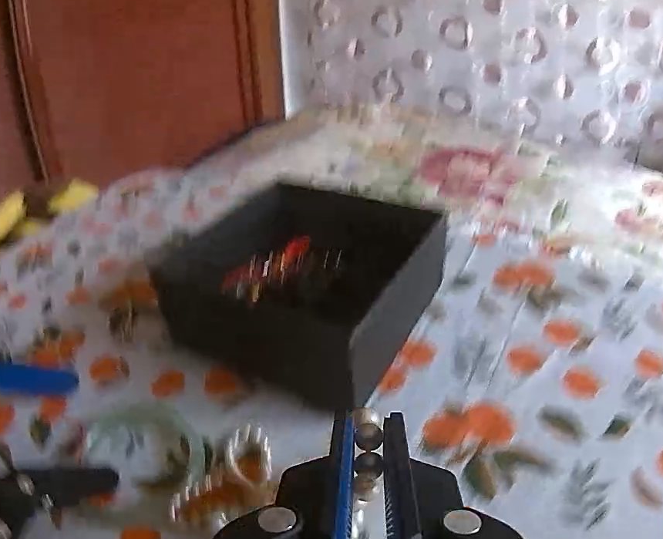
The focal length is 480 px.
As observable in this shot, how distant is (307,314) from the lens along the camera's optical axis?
277 millimetres

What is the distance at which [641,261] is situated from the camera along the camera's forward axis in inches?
30.43

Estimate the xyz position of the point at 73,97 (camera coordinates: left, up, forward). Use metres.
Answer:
(0.560, 0.379, 0.872)

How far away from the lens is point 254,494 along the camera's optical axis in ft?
0.627

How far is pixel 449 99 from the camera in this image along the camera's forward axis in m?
2.033

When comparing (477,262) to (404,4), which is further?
(404,4)

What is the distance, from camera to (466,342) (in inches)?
10.38

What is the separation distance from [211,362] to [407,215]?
14.7 centimetres

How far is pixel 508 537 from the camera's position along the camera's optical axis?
6.7cm

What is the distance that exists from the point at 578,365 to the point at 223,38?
1307 mm

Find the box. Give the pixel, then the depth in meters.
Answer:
(302, 292), 0.275 meters

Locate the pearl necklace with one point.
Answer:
[369,446]

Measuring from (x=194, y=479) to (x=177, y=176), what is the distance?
386mm

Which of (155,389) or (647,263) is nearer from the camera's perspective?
(155,389)

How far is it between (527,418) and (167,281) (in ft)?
0.648

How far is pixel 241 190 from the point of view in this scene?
0.459 metres

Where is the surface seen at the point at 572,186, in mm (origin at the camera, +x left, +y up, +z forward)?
(-584, 213, 1047)

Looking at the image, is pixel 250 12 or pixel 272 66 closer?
pixel 250 12

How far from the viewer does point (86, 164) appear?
955 millimetres
